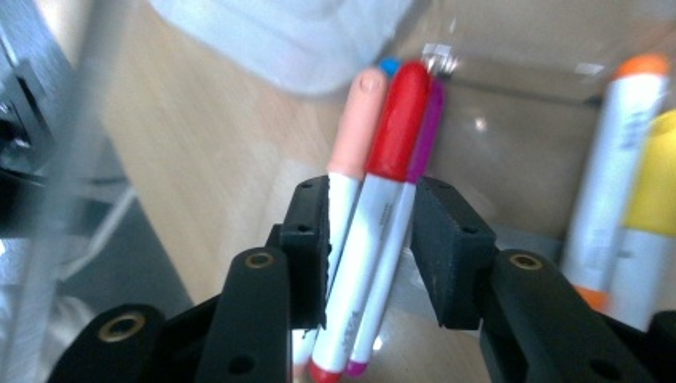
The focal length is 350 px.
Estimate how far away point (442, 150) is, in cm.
16.5
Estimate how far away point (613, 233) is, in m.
0.129
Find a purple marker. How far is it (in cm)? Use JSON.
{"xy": [369, 327], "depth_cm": 15.3}
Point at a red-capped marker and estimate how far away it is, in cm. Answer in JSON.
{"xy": [400, 123], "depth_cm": 13.9}
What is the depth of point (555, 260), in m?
0.149
